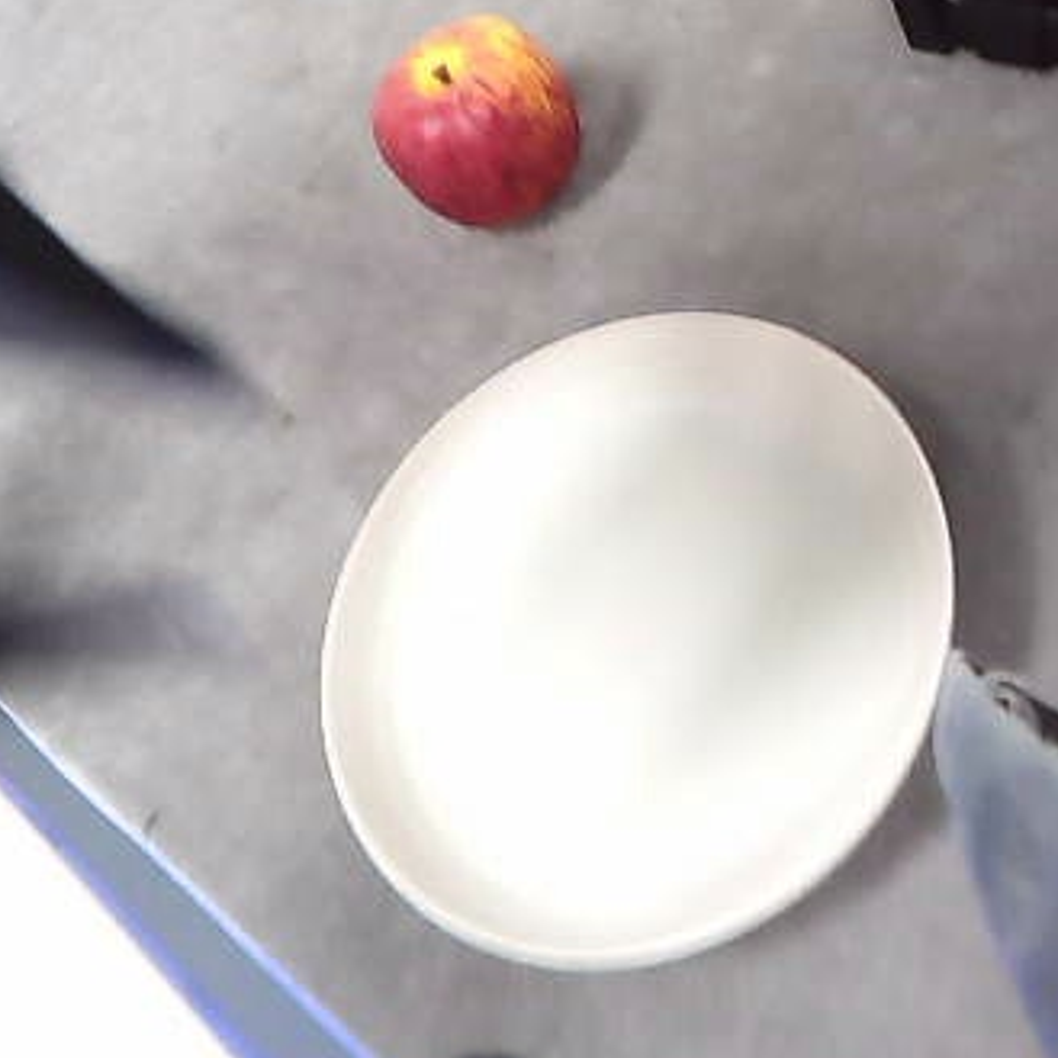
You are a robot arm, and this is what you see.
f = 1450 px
[request] If the plate seen at x=638, y=641 and the apple were each packed in a box cut exactly to size, which box would the apple go into, the bigger box or the smaller box?
[reply] the smaller box
[request] False or true: the plate seen at x=638, y=641 is not larger than the apple in real life?
[reply] false
